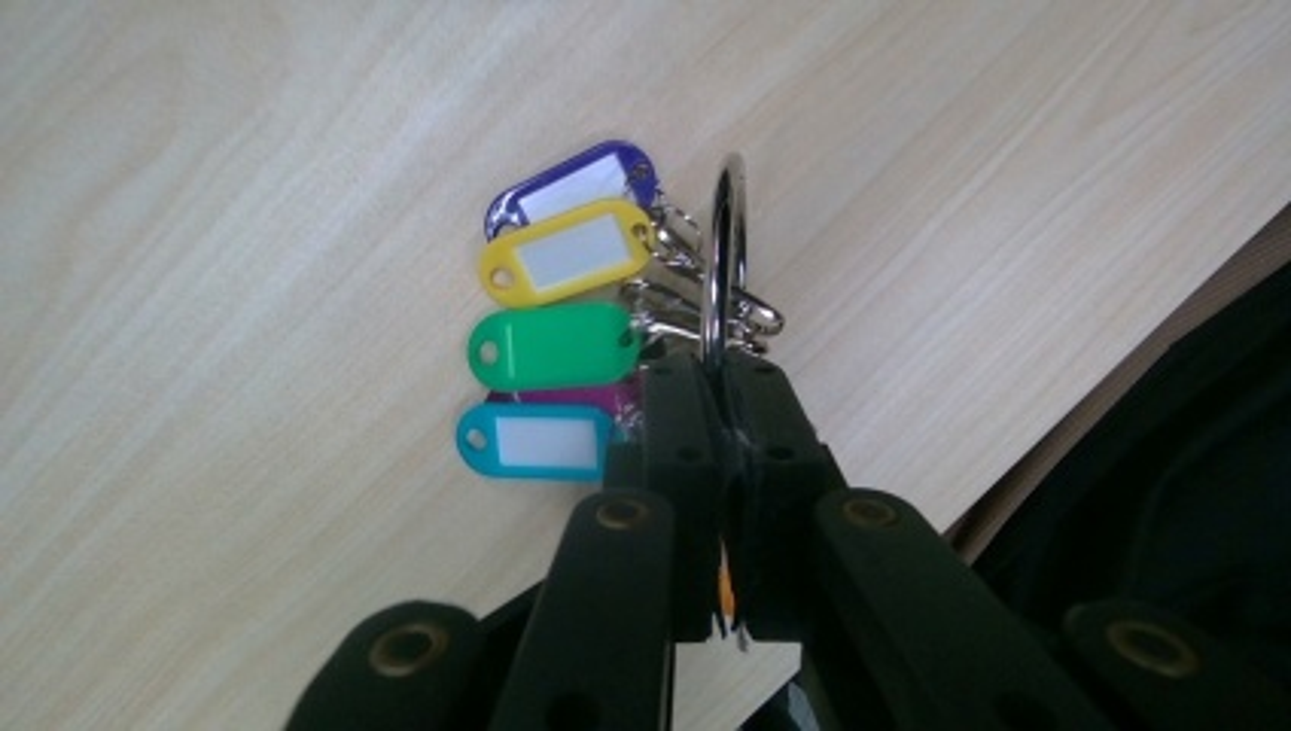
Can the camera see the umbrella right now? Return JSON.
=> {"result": false}
